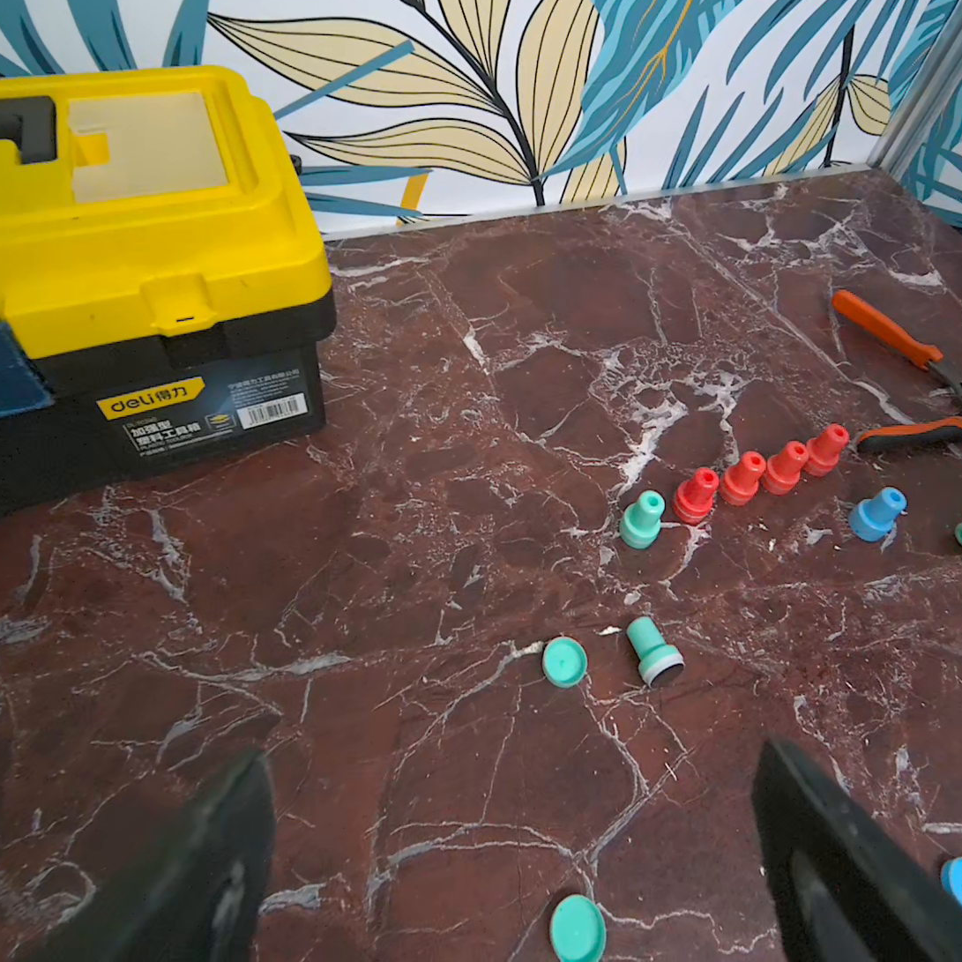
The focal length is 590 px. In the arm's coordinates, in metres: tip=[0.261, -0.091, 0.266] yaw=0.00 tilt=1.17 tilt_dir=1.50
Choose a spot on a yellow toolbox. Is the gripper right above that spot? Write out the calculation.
Yellow toolbox: pixel (2, 298)
Spot straight below the gripper: (433, 898)
Offset right in the picture: about -0.219 m
Offset up in the picture: about 0.192 m
Picture right, in the arm's axes = (cos(yaw), sin(yaw)) = (cos(0.00), sin(0.00)) = (1.000, 0.000)
Picture up, in the arm's axes = (-sin(yaw), cos(yaw)) = (0.000, 1.000)
Move = offset right * picture right + offset up * picture up = -0.219 * (1.000, 0.000) + 0.192 * (0.000, 1.000) = (-0.219, 0.192) m
Target = tip + move = (0.261, -0.091) + (-0.219, 0.192) = (0.042, 0.101) m
Distance to move = sqrt((-0.219)^2 + 0.192^2) = 0.291 m
Lined up (within 0.02 m)? 0.291 >= 0.02, so no
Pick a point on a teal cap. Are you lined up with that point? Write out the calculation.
Teal cap: pixel (578, 923)
Spot straight below the gripper: (433, 898)
Offset right in the picture: about 0.071 m
Offset up in the picture: about -0.009 m
Picture right, in the arm's axes = (cos(yaw), sin(yaw)) = (cos(0.00), sin(0.00)) = (1.000, 0.000)
Picture up, in the arm's axes = (-sin(yaw), cos(yaw)) = (0.000, 1.000)
Move = offset right * picture right + offset up * picture up = 0.071 * (1.000, 0.000) + (-0.009) * (0.000, 1.000) = (0.071, -0.009) m
Target = tip + move = (0.261, -0.091) + (0.071, -0.009) = (0.332, -0.100) m
Distance to move = sqrt(0.071^2 + (-0.009)^2) = 0.072 m
Lined up (within 0.02 m)? 0.072 >= 0.02, so no
